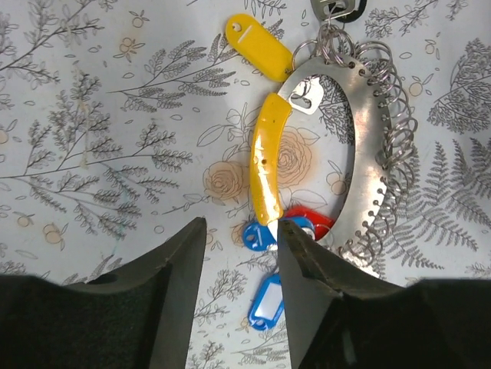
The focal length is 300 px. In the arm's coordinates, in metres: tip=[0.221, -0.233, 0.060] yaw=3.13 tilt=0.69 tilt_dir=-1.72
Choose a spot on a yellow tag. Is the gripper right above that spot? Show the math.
Yellow tag: at (248, 36)
Spot straight below the gripper: (232, 201)
Gap right in the image ~ 0.010 m
Gap up in the image ~ 0.101 m
Image right, in the arm's axes = (cos(yaw), sin(yaw)) = (cos(3.13), sin(3.13)) = (-1.000, 0.012)
Image up, in the arm's axes = (-sin(yaw), cos(yaw)) = (-0.012, -1.000)
Move = gap right * image right + gap up * image up = 0.010 * (-1.000, 0.012) + 0.101 * (-0.012, -1.000) = (-0.011, -0.101) m
New position = tip + move = (0.221, -0.233) + (-0.011, -0.101) = (0.210, -0.334) m
Distance to move = sqrt((-0.011)**2 + (-0.101)**2) = 0.102 m
Lined up (within 0.02 m)? 0.102 >= 0.02, so no
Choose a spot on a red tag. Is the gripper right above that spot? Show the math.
Red tag: at (323, 223)
Spot straight below the gripper: (232, 201)
Gap right in the image ~ 0.063 m
Gap up in the image ~ -0.016 m
Image right, in the arm's axes = (cos(yaw), sin(yaw)) = (cos(3.13), sin(3.13)) = (-1.000, 0.012)
Image up, in the arm's axes = (-sin(yaw), cos(yaw)) = (-0.012, -1.000)
Move = gap right * image right + gap up * image up = 0.063 * (-1.000, 0.012) + (-0.016) * (-0.012, -1.000) = (-0.063, 0.017) m
New position = tip + move = (0.221, -0.233) + (-0.063, 0.017) = (0.158, -0.216) m
Distance to move = sqrt((-0.063)**2 + 0.017**2) = 0.065 m
Lined up (within 0.02 m)? 0.065 >= 0.02, so no
